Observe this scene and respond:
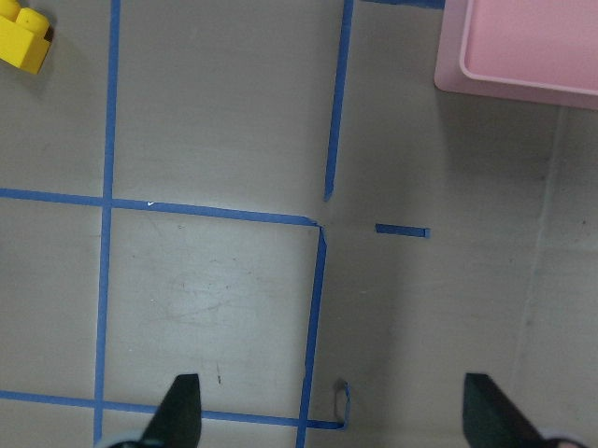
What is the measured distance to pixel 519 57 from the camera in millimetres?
453

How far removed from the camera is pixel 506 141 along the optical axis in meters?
0.467

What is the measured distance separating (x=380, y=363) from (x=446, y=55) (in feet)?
1.104

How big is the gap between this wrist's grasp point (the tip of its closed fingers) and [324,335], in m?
0.343

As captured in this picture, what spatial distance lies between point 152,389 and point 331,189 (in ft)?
1.018

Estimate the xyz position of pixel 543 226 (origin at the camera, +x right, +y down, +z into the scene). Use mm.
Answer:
(268, 1, 479)

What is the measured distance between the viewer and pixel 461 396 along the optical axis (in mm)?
506

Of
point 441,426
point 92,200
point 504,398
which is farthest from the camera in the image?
point 441,426

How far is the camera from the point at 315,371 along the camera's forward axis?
1.644 feet

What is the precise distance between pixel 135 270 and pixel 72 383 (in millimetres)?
157

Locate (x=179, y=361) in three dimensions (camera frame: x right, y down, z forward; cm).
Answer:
(-14.0, 15.7, 50.0)

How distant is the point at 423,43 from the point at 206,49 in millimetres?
227

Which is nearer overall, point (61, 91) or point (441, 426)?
point (61, 91)

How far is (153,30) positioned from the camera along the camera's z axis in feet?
1.484

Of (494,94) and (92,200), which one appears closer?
(494,94)

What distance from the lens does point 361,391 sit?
1.656ft

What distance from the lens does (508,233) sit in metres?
0.481

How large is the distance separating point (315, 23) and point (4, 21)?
30.7 centimetres

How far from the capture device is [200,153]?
1.538 ft

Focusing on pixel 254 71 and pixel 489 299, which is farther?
pixel 489 299

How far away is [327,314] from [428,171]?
0.194m

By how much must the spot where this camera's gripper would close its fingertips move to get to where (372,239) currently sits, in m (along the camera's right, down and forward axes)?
(0.066, -0.042, 0.321)

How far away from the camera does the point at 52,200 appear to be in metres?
0.475

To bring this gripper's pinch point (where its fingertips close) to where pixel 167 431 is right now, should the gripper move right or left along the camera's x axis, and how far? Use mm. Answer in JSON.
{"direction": "left", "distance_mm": 46}

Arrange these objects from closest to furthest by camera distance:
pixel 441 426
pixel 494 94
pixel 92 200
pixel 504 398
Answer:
pixel 504 398 → pixel 494 94 → pixel 92 200 → pixel 441 426

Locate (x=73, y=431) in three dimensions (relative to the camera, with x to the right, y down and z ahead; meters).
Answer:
(-0.270, 0.244, 0.510)

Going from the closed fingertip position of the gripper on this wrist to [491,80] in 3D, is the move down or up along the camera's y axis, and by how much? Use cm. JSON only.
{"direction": "up", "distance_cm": 17.9}
